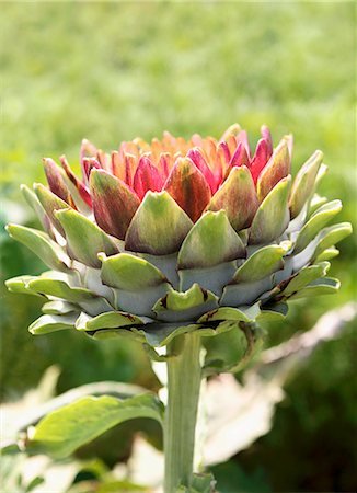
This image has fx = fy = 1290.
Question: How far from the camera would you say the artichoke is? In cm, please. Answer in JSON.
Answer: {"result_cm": 44.3}

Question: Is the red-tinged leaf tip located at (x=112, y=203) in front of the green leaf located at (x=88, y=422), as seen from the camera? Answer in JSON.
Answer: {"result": true}

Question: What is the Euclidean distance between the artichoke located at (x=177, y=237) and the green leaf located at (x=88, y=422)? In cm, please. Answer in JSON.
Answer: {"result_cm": 11.9}

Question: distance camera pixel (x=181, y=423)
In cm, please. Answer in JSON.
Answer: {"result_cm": 51.4}

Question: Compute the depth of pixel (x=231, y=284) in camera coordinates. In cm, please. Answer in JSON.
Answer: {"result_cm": 45.3}

